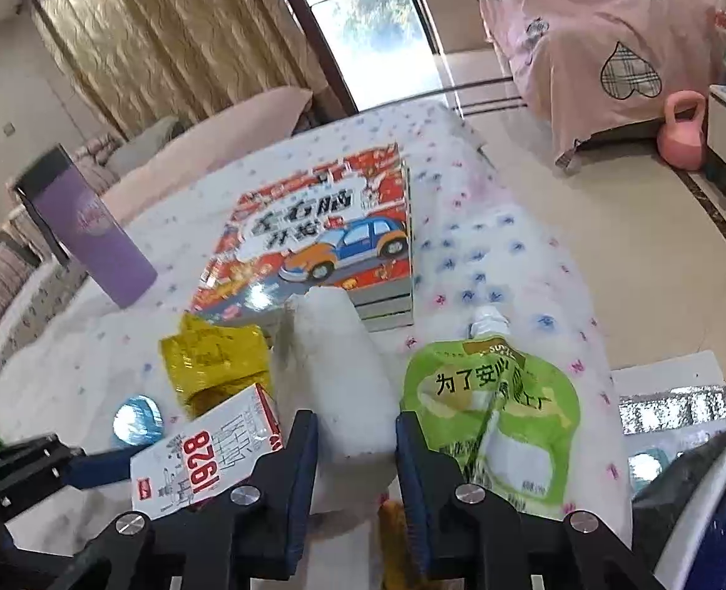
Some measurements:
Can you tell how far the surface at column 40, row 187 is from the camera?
The camera is 26.9 centimeters from the surface at column 40, row 187.
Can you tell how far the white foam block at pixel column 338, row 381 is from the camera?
The camera is 12.1 centimeters from the white foam block at pixel column 338, row 381.
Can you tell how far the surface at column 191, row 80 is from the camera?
The camera is 189.6 centimeters from the surface at column 191, row 80.
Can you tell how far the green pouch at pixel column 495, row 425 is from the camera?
The camera is 12.6 centimeters from the green pouch at pixel column 495, row 425.
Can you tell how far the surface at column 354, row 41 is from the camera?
The camera is 293.1 centimeters from the surface at column 354, row 41.
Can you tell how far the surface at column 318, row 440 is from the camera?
The camera is 10.8 centimeters from the surface at column 318, row 440.
